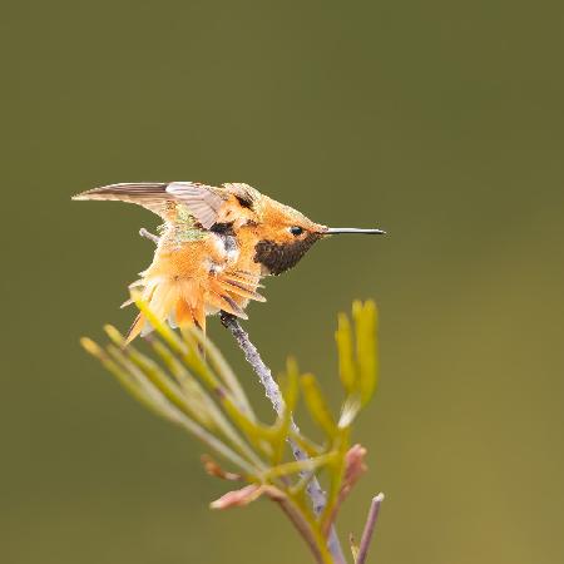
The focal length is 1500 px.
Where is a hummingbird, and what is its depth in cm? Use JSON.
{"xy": [213, 247], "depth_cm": 37.2}
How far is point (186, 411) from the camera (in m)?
0.217
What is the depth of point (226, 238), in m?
0.369
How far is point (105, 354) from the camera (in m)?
0.214
